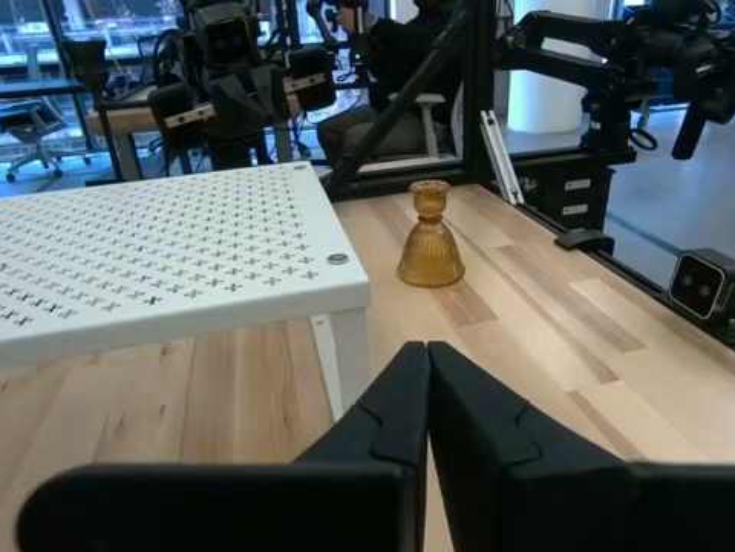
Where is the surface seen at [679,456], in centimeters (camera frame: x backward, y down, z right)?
(-28.9, 10.9, 18.8)

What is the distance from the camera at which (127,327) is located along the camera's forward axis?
198 millimetres

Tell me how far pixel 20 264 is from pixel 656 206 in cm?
396.2

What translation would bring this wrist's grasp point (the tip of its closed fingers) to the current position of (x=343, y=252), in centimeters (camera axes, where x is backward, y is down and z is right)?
(-13.0, -3.2, -2.5)

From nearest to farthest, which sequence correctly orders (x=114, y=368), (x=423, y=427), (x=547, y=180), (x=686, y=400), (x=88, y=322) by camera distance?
(x=423, y=427), (x=88, y=322), (x=686, y=400), (x=114, y=368), (x=547, y=180)

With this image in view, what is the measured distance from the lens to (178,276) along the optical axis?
22.9cm

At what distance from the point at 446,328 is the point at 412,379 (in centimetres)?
36.0

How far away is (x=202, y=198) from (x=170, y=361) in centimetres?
15.9

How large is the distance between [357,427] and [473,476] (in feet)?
0.059

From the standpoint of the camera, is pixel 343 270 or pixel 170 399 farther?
pixel 170 399

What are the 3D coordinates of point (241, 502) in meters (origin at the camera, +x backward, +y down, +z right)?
(-0.035, 0.016, -0.009)

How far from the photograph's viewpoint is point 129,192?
0.367m

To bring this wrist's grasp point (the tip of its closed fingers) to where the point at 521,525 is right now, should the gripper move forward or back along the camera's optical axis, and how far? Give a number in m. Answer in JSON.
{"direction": "back", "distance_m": 0.057}

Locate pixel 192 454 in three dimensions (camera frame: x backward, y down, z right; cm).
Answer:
(-32.2, 11.6, -11.3)

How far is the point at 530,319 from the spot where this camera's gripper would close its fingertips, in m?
0.357

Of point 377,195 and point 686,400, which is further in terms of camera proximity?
point 377,195

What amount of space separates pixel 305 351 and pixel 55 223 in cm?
20.2

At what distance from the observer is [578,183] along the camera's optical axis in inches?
34.57

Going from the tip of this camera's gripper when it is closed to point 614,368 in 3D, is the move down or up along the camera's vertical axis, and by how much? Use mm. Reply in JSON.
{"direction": "down", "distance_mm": 50}

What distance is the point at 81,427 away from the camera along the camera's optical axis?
354 millimetres

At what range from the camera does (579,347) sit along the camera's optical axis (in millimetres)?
396

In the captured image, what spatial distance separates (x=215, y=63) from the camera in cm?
49.0

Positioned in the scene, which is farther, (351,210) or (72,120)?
(72,120)

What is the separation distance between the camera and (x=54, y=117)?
163.34 inches

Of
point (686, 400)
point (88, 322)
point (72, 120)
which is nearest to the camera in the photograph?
point (88, 322)

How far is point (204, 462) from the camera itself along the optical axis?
0.316m

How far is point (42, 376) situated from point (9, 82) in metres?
4.596
